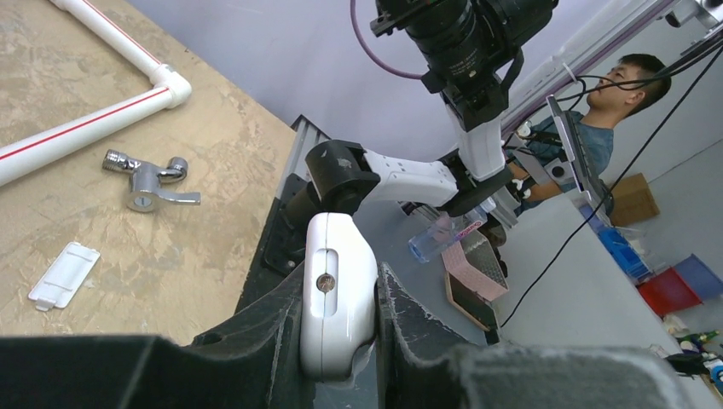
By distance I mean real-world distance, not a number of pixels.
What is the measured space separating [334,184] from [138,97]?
250 mm

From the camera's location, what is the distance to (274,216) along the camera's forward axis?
0.503 meters

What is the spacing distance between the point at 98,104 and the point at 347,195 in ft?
0.979

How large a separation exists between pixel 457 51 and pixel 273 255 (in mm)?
307

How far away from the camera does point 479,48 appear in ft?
1.118

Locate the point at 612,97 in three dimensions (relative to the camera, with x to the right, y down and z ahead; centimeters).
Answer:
(94.3, -42.3, 139.2)

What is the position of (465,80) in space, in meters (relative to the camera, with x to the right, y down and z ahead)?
(0.098, -0.127, 0.364)

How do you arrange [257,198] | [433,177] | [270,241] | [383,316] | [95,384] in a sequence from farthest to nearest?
1. [433,177]
2. [257,198]
3. [270,241]
4. [383,316]
5. [95,384]

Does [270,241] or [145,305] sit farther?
[270,241]

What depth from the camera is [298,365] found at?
3.62 inches

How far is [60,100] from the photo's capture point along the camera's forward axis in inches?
14.86

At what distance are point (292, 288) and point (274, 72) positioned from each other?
66.3cm

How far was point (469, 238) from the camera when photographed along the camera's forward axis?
0.883 m

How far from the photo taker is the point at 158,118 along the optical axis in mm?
459

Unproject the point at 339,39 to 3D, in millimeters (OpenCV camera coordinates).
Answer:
(-49, -301, 653)

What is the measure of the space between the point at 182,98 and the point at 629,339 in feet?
8.163

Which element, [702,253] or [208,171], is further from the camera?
[702,253]

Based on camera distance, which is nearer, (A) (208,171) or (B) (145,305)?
(B) (145,305)

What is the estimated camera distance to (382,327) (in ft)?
0.292

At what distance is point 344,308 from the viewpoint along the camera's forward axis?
95 mm

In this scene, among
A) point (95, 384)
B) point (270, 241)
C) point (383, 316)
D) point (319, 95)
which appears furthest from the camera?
point (319, 95)

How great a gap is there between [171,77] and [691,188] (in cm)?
316.3

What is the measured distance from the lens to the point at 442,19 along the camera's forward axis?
0.982 feet
